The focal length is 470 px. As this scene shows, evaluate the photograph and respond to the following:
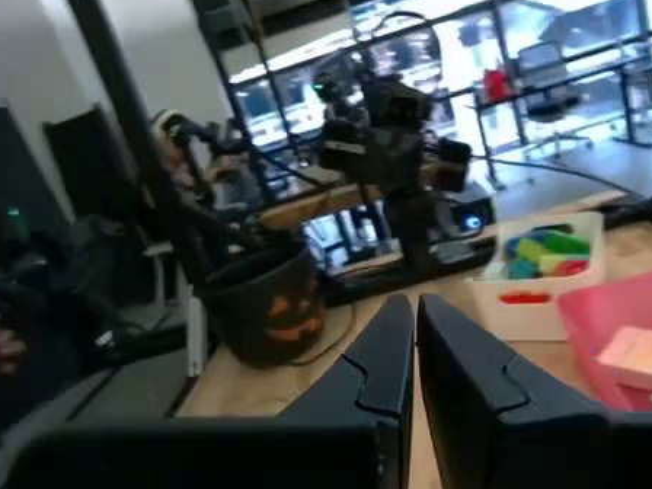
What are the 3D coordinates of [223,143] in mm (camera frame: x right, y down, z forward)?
(-458, -459, 2209)

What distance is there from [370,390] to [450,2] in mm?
5328

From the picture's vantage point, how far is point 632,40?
4249mm

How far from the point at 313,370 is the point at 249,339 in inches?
3.70

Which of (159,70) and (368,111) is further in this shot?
(159,70)

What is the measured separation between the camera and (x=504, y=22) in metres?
4.53

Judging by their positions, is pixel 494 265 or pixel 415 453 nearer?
pixel 415 453

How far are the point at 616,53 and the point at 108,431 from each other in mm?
5495

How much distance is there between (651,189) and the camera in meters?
3.07

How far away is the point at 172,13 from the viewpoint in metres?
4.27

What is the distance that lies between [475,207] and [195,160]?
137.6 cm

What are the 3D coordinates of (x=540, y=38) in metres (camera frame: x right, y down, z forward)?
(2.141, -2.059, 4.494)

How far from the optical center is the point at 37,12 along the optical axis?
4136mm

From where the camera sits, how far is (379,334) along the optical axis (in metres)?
0.08

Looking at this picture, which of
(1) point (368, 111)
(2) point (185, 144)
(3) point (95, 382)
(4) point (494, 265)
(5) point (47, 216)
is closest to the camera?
(4) point (494, 265)

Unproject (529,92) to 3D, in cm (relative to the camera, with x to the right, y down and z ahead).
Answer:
(200.1, -150.1, 446.7)

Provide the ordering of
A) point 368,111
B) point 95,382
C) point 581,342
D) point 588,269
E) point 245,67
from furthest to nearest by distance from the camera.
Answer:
point 245,67 → point 95,382 → point 368,111 → point 588,269 → point 581,342

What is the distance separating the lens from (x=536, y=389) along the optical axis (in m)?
0.06

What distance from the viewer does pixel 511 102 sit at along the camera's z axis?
453.7 centimetres

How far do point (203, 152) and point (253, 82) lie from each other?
3104 millimetres

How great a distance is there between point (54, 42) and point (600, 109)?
16.603ft

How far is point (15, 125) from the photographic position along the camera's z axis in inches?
138.23
